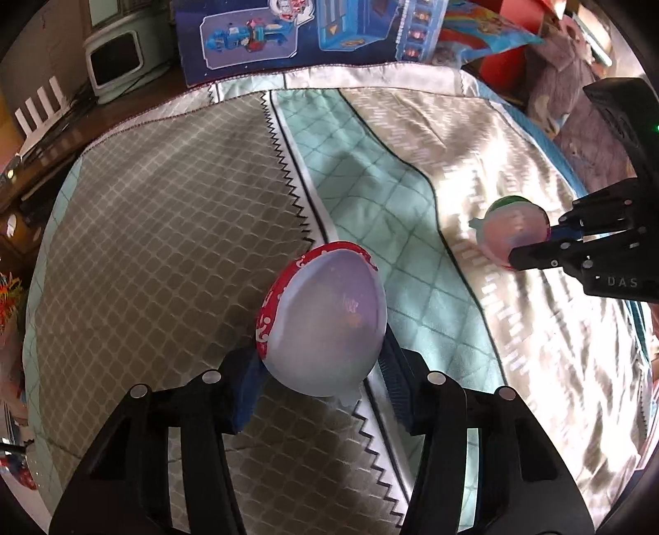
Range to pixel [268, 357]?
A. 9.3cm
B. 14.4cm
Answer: A.
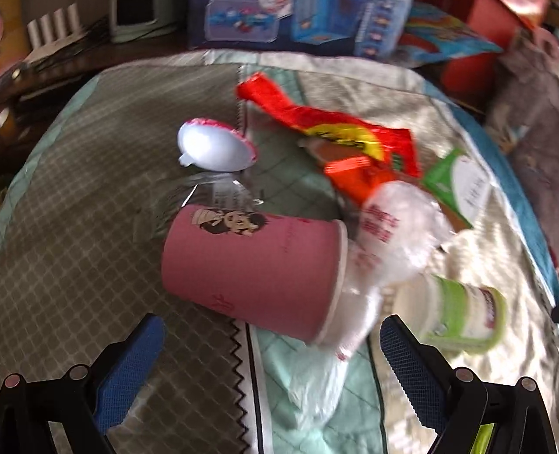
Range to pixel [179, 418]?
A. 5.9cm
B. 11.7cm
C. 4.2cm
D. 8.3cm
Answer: B.
